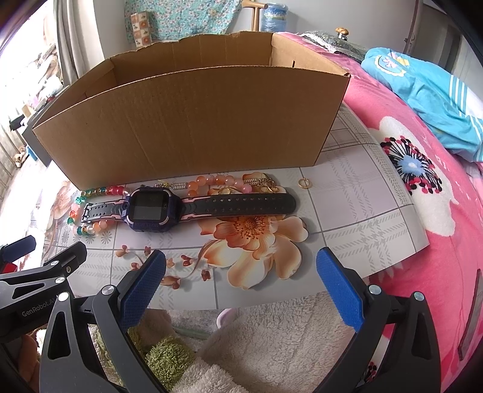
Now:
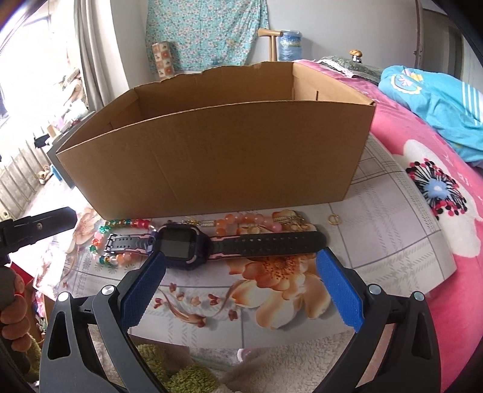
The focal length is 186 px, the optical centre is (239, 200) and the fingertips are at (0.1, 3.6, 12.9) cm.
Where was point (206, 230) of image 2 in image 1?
[178, 192]
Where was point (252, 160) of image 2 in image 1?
[223, 121]
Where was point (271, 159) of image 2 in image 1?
[243, 121]
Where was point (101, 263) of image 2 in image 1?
[79, 234]
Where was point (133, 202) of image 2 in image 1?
[108, 168]
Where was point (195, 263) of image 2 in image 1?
[167, 224]
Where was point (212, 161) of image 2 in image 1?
[184, 123]
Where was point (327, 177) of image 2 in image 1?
[298, 142]
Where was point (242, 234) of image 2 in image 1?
[213, 195]
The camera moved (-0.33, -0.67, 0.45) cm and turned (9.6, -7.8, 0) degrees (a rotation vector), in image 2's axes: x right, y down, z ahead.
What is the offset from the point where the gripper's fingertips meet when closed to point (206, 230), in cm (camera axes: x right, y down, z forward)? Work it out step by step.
In image 1: (178, 192)
Lens distortion: small
Without the rotation = (178, 192) rotated by (-9.6, 7.8, 0) degrees = (205, 223)
Parallax in y = 223 - 230 = -7 px, too small to triangulate
Estimated depth ≈ 18.0 cm
Right of the camera = (x - centre x) × depth / focal length = (206 - 239) × 18.0 / 186 = -3.2 cm
Down from the camera = (y - centre y) × depth / focal length = (230 - 200) × 18.0 / 186 = 2.9 cm
From the fingertips = (right, down, depth) - fingertips = (-3.2, 2.9, 18.0) - (0.1, 3.6, 12.9) = (-3.3, -0.7, 5.1) cm
Between the fingers? no
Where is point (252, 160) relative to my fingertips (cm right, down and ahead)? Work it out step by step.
In image 1: (223, 121)
Lens distortion: small
Without the rotation = (223, 121) rotated by (-9.6, 7.8, 0) degrees = (249, 156)
Parallax in y = 156 - 160 = -4 px, too small to triangulate
Estimated depth ≈ 13.9 cm
Right of the camera = (x - centre x) × depth / focal length = (252 - 239) × 13.9 / 186 = 1.0 cm
Down from the camera = (y - centre y) × depth / focal length = (160 - 200) × 13.9 / 186 = -3.0 cm
From the fingertips = (right, down, depth) - fingertips = (1.0, -3.0, 13.9) - (0.1, 3.6, 12.9) = (0.9, -6.6, 1.0) cm
Between the fingers? no
